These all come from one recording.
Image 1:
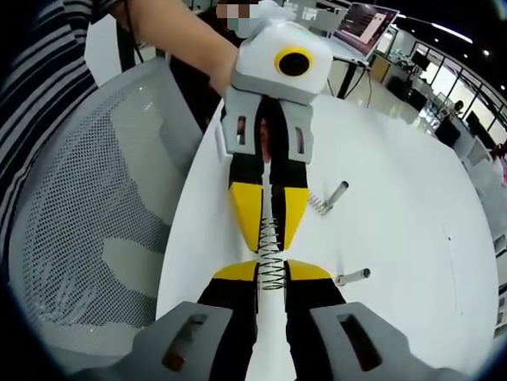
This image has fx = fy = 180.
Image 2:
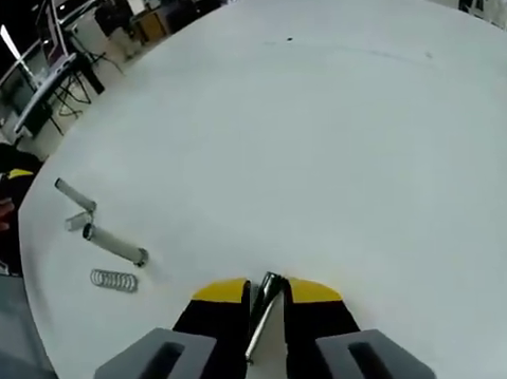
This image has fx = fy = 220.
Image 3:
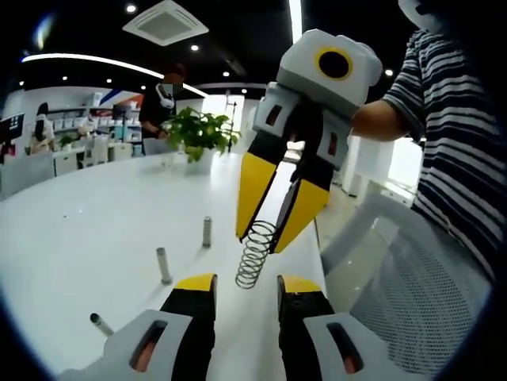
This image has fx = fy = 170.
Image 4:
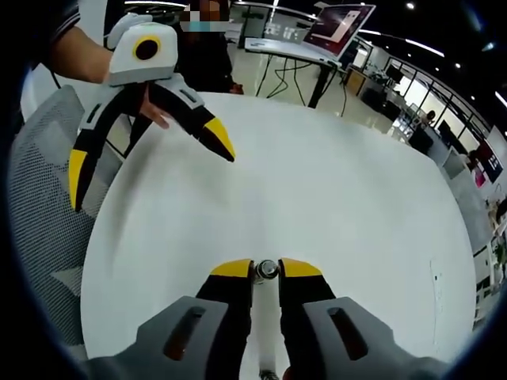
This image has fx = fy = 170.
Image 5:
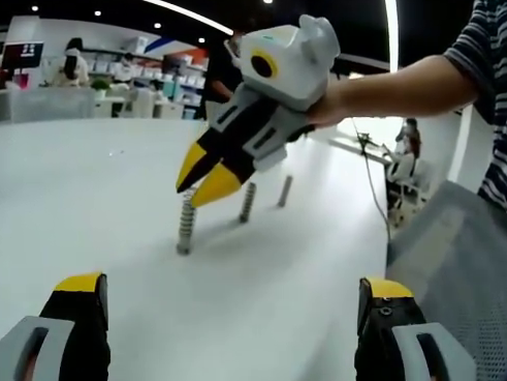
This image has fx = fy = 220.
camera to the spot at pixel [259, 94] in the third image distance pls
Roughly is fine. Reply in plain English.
It's about 445 centimetres away.

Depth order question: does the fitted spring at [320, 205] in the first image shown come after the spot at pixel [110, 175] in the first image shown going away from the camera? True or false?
True.

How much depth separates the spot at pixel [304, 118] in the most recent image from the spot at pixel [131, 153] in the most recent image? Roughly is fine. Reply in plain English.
Roughly 29 centimetres.

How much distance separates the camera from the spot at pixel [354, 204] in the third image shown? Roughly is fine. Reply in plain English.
Close to 354 centimetres.

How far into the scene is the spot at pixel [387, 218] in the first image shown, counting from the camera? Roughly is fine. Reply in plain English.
Looks like 26 centimetres.

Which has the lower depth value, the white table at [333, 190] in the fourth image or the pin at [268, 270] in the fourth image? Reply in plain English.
The pin is nearer.

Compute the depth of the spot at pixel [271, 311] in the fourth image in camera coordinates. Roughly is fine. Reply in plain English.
Depth: 13 centimetres.

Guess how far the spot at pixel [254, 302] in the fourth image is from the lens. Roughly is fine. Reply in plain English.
13 centimetres from the camera.

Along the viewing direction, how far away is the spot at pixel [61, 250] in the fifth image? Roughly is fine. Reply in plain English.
It's 15 centimetres away.

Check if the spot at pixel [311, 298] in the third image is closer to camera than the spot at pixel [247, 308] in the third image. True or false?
True.

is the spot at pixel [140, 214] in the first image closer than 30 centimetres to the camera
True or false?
True.

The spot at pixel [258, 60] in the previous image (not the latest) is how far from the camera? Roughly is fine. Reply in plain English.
The camera is 327 centimetres from the spot at pixel [258, 60] in the previous image (not the latest).

